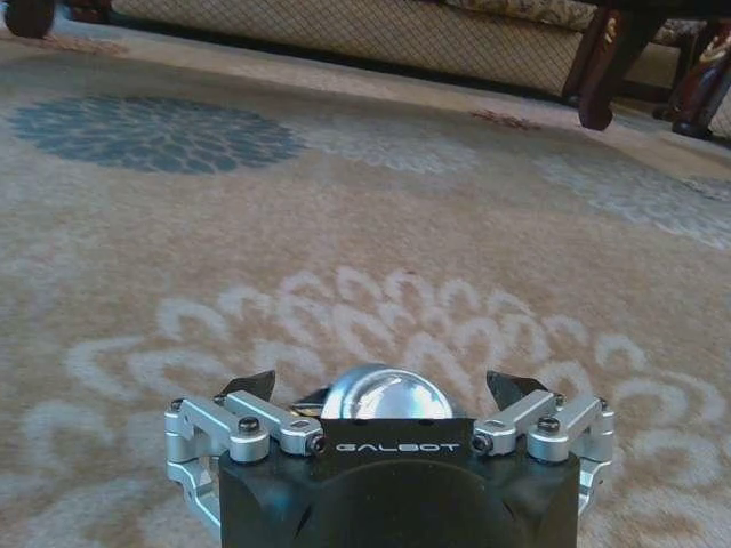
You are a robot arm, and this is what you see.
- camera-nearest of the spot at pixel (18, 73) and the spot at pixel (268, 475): the spot at pixel (268, 475)
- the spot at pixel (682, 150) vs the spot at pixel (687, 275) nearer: the spot at pixel (687, 275)
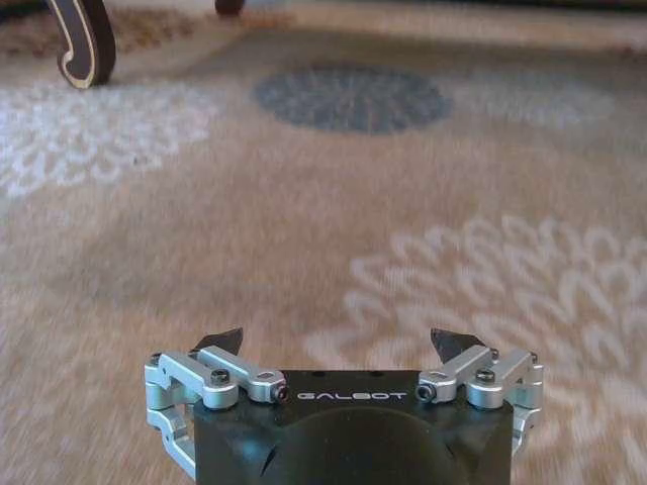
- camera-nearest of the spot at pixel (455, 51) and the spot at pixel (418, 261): the spot at pixel (418, 261)
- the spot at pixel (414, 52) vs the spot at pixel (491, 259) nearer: the spot at pixel (491, 259)
